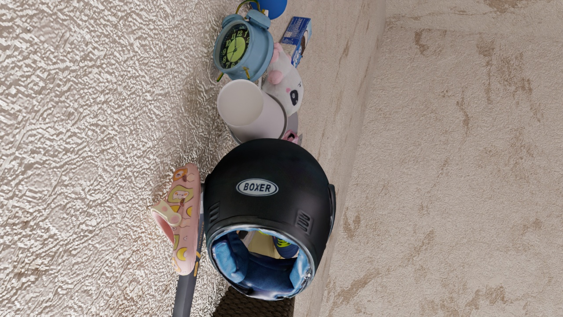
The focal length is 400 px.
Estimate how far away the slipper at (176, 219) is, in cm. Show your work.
Edge pixels: (188, 163), (179, 275)
Actual span parallel to the image plane: about 18.9 cm
Span in the image = sqrt((188 - 179)^2 + (275 - 163)^2) = 112 px
Depth = focal length * actual span / span in the image = 400 * 18.9 / 112 = 67.5 cm
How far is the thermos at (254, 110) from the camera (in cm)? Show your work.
Edge pixels: (217, 110), (282, 110)
Actual span parallel to the image plane: about 12.7 cm
Span in the image = 282 - 217 = 65 px
Depth = focal length * actual span / span in the image = 400 * 12.7 / 65 = 78.2 cm
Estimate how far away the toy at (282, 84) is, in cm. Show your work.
Edge pixels: (276, 42), (289, 116)
Actual span parallel to the image plane: about 18.1 cm
Span in the image = sqrt((289 - 276)^2 + (116 - 42)^2) = 75 px
Depth = focal length * actual span / span in the image = 400 * 18.1 / 75 = 96.5 cm
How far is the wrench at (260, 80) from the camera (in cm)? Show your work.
Edge pixels: (264, 9), (260, 88)
Actual span parallel to the image plane: about 17.5 cm
Span in the image = sqrt((264 - 260)^2 + (88 - 9)^2) = 79 px
Depth = focal length * actual span / span in the image = 400 * 17.5 / 79 = 88.6 cm
